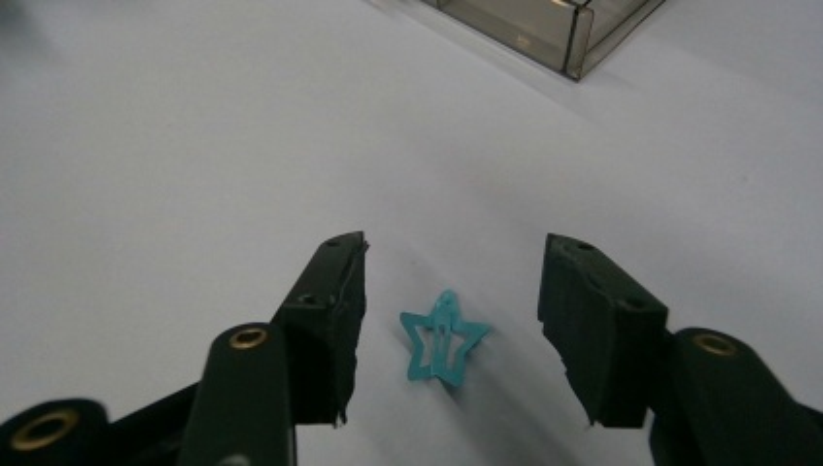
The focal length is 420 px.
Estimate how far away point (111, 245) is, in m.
0.161
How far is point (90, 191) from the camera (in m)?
0.177
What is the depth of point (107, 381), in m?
0.134
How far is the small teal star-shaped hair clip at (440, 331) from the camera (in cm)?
12.6
